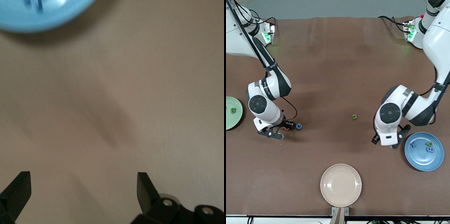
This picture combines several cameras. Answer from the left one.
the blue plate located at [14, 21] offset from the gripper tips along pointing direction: 4.3 centimetres
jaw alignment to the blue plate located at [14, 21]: left by 7.7 centimetres, then up by 15.9 centimetres
